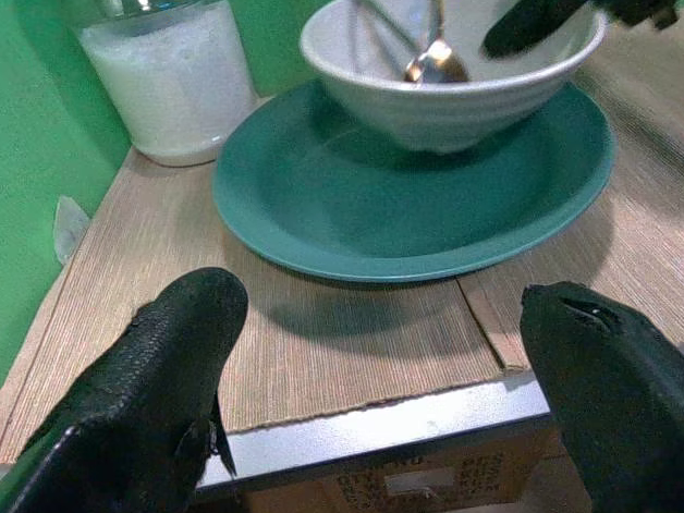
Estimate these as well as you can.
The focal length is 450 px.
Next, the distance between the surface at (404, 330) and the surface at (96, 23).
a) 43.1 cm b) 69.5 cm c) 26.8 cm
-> c) 26.8 cm
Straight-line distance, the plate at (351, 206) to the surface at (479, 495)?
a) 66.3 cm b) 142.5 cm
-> a) 66.3 cm
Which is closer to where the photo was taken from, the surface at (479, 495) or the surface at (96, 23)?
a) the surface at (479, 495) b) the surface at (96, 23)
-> b) the surface at (96, 23)
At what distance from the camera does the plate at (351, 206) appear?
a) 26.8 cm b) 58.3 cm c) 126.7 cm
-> a) 26.8 cm
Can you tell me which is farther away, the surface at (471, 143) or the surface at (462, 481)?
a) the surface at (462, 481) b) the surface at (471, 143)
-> a) the surface at (462, 481)
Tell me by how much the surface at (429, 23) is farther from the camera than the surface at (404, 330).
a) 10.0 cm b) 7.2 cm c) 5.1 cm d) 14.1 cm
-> b) 7.2 cm
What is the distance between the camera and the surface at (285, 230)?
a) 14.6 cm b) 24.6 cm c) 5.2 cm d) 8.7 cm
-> b) 24.6 cm
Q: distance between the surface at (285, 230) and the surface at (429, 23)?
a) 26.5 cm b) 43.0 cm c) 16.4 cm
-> c) 16.4 cm
